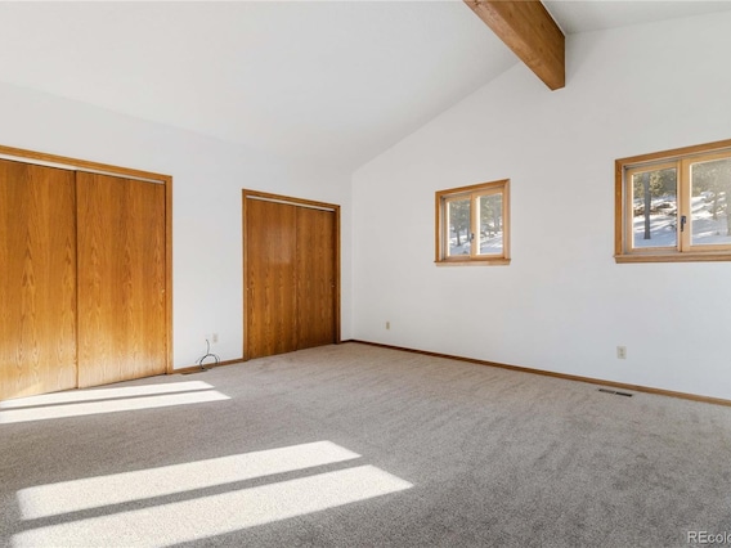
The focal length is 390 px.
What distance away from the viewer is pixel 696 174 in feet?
10.8

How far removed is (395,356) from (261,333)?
170 centimetres

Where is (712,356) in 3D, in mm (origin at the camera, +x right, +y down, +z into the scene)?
(2746, 659, 3156)

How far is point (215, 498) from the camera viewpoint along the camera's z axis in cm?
179

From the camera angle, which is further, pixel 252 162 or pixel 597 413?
pixel 252 162

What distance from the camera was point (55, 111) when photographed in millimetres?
3285

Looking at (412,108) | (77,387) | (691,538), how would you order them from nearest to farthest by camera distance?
(691,538), (77,387), (412,108)

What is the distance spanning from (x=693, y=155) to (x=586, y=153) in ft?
2.59

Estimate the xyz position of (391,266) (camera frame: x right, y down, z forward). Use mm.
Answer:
(360, -97, 5441)

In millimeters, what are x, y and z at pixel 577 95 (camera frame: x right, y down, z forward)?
(2041, -1722, 3824)

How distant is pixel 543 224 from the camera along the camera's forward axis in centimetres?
404

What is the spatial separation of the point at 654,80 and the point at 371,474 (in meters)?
3.89

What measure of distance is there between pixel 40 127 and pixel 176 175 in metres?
1.14

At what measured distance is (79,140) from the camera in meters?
3.42

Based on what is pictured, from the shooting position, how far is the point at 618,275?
3.59 meters

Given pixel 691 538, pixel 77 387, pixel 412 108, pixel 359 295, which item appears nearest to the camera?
pixel 691 538

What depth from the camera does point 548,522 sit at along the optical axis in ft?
5.36

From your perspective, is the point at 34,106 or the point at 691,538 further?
the point at 34,106

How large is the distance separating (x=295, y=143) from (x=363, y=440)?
12.0ft

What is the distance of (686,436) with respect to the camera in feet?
8.18

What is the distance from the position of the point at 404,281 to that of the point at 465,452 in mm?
3155

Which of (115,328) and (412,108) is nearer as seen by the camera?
(115,328)

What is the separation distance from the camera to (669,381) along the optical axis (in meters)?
3.34
